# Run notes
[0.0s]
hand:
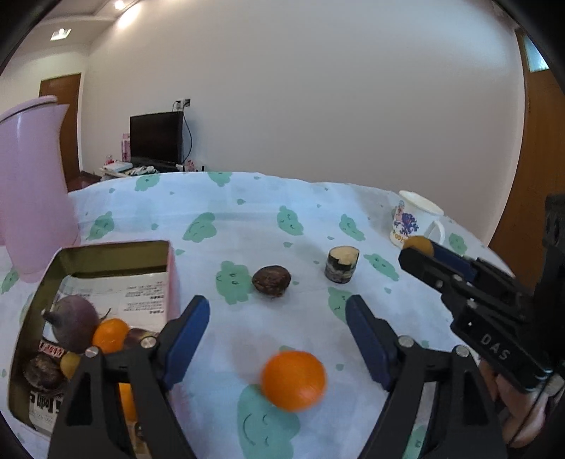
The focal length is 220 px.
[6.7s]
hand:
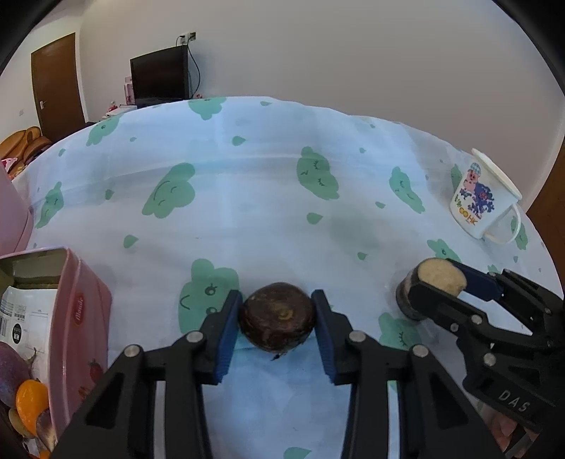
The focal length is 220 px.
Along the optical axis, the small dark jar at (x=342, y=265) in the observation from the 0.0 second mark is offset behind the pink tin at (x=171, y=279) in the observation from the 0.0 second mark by 8 cm.
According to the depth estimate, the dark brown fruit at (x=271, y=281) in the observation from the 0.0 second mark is 21 cm from the camera.
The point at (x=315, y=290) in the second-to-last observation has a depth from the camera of 24 cm.
